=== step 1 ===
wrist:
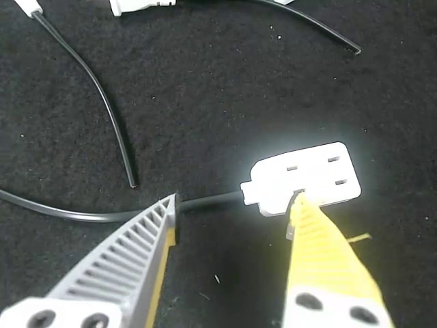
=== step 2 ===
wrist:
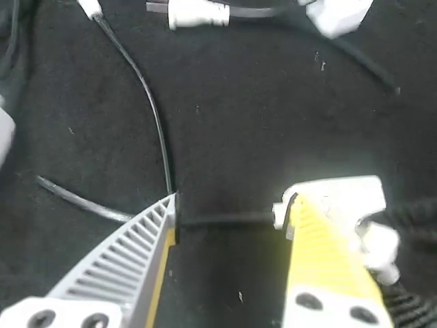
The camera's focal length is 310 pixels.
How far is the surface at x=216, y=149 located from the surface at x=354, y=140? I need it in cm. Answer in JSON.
{"result_cm": 8.6}

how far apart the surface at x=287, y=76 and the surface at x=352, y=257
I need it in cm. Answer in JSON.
{"result_cm": 14.0}

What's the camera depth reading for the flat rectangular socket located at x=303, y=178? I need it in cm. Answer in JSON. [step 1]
{"result_cm": 15.1}

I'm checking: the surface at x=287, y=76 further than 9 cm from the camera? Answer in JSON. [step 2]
{"result": true}

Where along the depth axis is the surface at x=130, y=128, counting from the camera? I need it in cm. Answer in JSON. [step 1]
{"result_cm": 17.3}

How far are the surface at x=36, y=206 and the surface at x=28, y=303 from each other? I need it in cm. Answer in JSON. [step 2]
{"result_cm": 10.2}

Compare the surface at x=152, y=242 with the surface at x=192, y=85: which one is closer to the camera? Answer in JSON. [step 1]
{"result": "surface at x=152, y=242"}

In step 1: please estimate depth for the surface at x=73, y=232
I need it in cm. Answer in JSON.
{"result_cm": 15.3}

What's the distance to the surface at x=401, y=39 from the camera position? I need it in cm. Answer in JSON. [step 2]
{"result_cm": 22.3}

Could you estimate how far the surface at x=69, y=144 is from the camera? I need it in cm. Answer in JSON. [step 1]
{"result_cm": 16.7}

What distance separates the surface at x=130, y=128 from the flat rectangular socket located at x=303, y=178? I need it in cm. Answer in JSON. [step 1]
{"result_cm": 9.6}

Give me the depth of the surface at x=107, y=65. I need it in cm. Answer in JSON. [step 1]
{"result_cm": 18.4}

